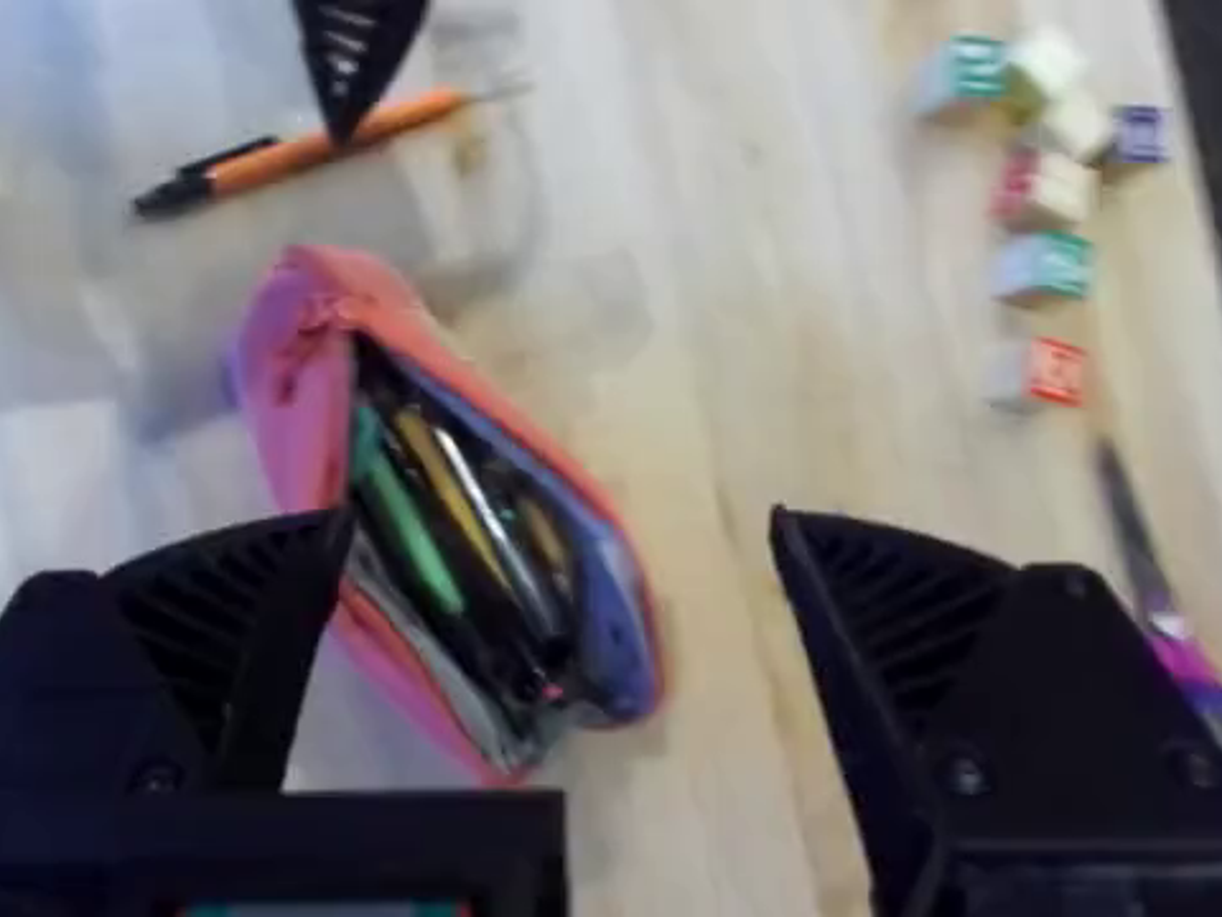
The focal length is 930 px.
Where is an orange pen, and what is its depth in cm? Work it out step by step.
Location: (268, 161)
Edge pixels: (135, 207), (461, 92)
Size in pixels = √((461 − 135)² + (207 − 92)²) = 346 px
Physical size ≈ 14.8 cm
Depth = focal length × physical size ÷ size in pixels = 930 × 14.8 ÷ 346 = 39.8 cm
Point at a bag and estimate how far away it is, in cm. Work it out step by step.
Location: (495, 622)
Edge pixels: (243, 325), (620, 725)
Size in pixels = √((620 − 243)² + (725 − 325)²) = 550 px
Physical size ≈ 21.8 cm
Depth = focal length × physical size ÷ size in pixels = 930 × 21.8 ÷ 550 = 36.9 cm
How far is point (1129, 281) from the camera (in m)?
0.500
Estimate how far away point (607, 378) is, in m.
0.429
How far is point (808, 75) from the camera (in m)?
0.464
